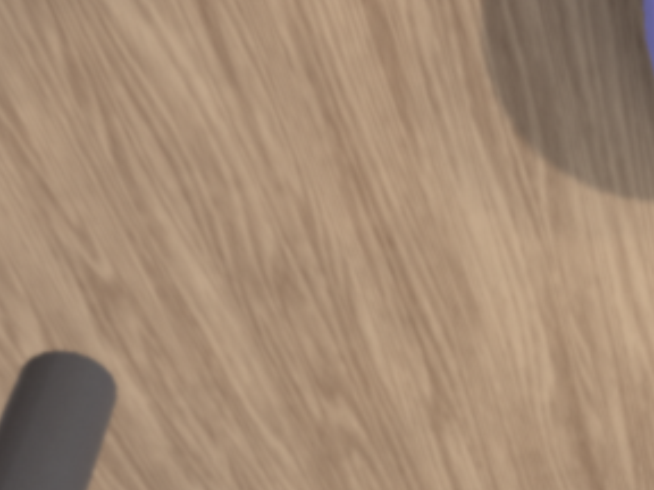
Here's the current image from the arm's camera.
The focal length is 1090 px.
[INFO] the surface at <580, 82> distance from lens: 39.1 cm
[INFO] the surface at <496, 94> distance from lens: 39.6 cm
[INFO] depth of the surface at <348, 60>: 39.1 cm
[INFO] the surface at <262, 173>/the surface at <518, 482> closer to camera: the surface at <262, 173>
[INFO] the surface at <512, 157> z-depth: 41.2 cm
[INFO] depth reading for the surface at <562, 305>: 45.6 cm
